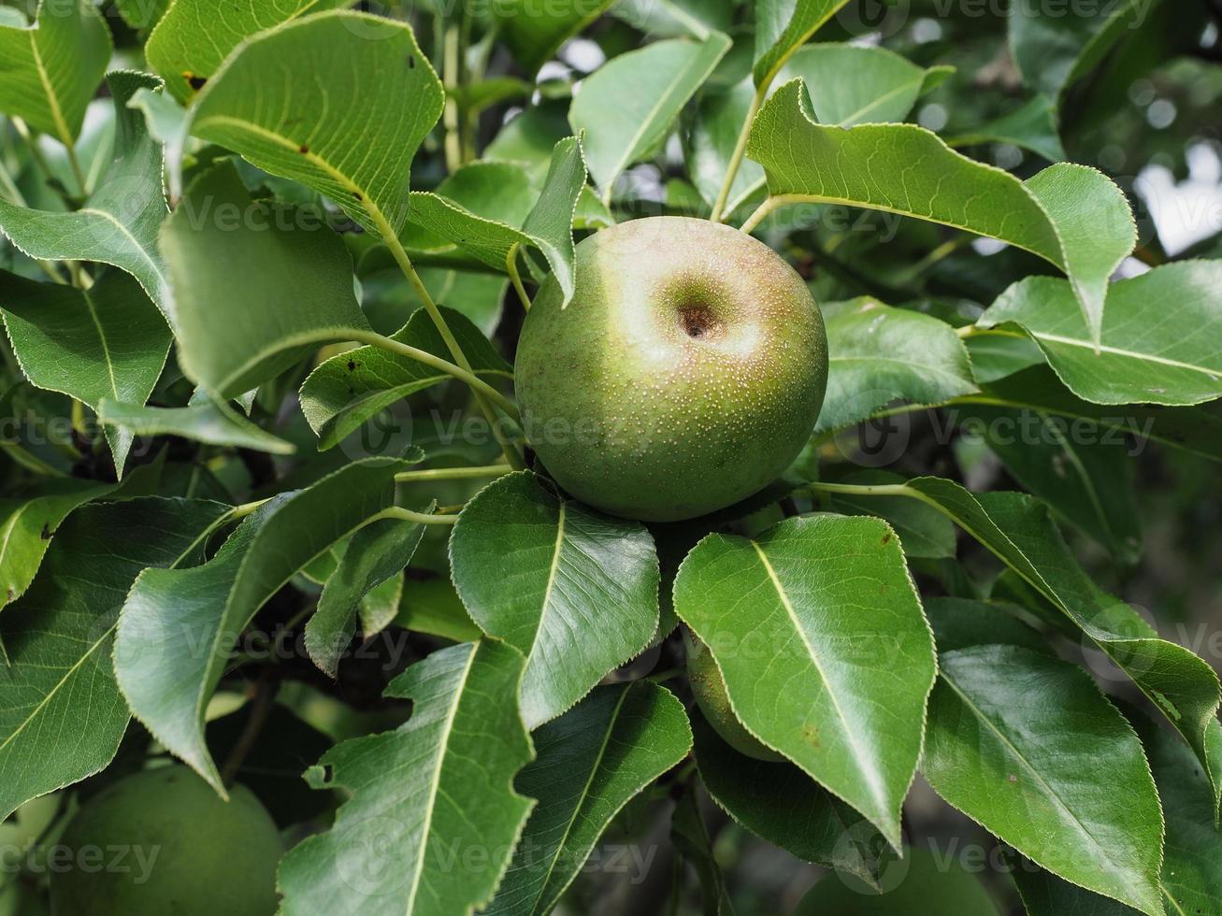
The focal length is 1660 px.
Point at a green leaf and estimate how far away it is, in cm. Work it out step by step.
Location: (948, 191)
Edge pixels: (754, 128), (1131, 250)
Apparent size = sqrt((1131 - 754)^2 + (250 - 128)^2) = 396 px
Physical size ≈ 9.0 cm
Distance = focal length * physical size / apparent size = 1660 * 9.0 / 396 = 37.7 cm
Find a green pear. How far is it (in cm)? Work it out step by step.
Location: (671, 370)
Edge pixels: (541, 461), (800, 279)
Apparent size = sqrt((800 - 541)^2 + (461 - 279)^2) = 317 px
Physical size ≈ 7.4 cm
Distance = focal length * physical size / apparent size = 1660 * 7.4 / 317 = 38.8 cm
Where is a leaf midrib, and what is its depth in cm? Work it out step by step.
Location: (826, 681)
Edge pixels: (753, 540), (884, 811)
Apparent size = sqrt((884 - 753)^2 + (811 - 540)^2) = 301 px
Physical size ≈ 6.2 cm
Distance = focal length * physical size / apparent size = 1660 * 6.2 / 301 = 34.2 cm
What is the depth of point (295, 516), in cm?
35.3
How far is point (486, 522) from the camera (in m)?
0.387
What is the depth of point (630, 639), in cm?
37.7
